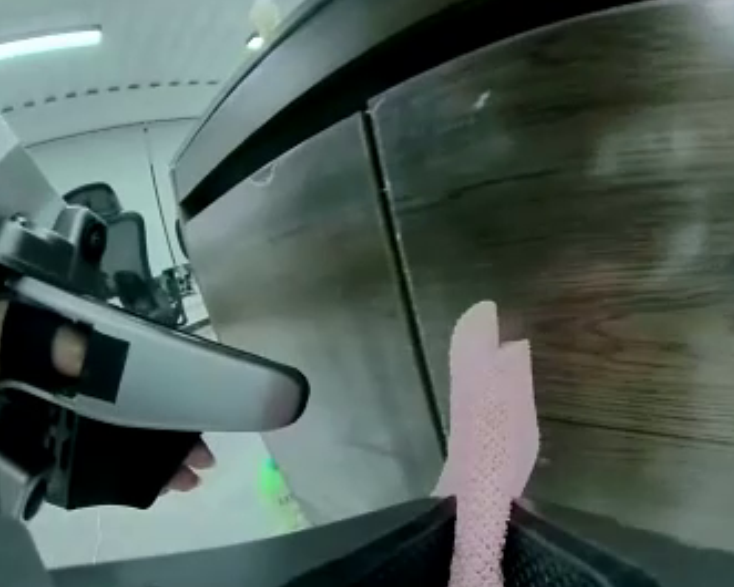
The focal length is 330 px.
Quick one: depth of the spot at 553,156 (millimeters)? Estimated at 128 mm.
Quick one: depth of the spot at 213,74 (millimeters)? Estimated at 3848 mm.
Quick one: depth of the spot at 586,87 (millimeters)? Estimated at 110 mm.
